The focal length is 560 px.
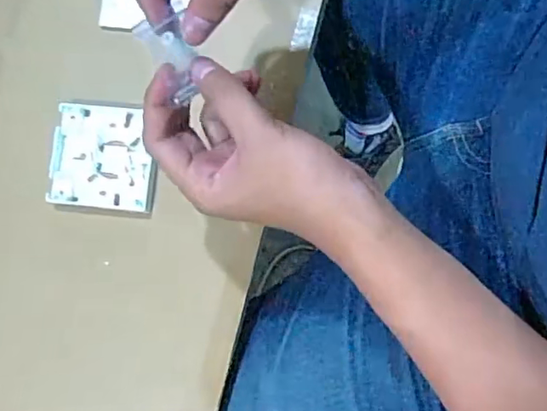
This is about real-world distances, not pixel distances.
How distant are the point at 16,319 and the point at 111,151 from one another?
0.558 ft

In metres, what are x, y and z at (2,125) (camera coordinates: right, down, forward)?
(-0.237, -0.070, 0.489)

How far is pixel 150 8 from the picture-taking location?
307 mm

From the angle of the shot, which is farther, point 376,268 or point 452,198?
point 452,198

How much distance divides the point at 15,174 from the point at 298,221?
0.303 metres

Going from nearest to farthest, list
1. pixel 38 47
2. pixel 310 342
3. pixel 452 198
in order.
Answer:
1. pixel 452 198
2. pixel 310 342
3. pixel 38 47

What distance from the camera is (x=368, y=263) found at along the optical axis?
31.4 cm

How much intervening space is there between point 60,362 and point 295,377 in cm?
20.3

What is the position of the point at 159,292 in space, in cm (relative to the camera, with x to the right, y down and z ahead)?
(-9.9, 7.6, 48.8)

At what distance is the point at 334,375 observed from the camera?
0.444 m

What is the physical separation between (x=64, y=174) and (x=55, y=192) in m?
0.017

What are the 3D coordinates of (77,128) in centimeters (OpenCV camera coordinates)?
(-16.9, -6.7, 48.3)

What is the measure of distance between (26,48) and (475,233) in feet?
1.365

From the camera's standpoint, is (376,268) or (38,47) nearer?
(376,268)

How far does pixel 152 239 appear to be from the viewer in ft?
1.591

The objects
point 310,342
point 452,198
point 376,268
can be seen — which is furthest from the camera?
point 310,342

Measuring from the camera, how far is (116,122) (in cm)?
48.3

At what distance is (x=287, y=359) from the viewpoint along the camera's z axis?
1.508 feet

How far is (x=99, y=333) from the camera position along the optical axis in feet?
1.610

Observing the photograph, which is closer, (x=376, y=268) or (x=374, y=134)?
(x=376, y=268)

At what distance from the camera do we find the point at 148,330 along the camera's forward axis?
48.7 centimetres

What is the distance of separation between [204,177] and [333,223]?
79mm

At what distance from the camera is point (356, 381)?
436 mm
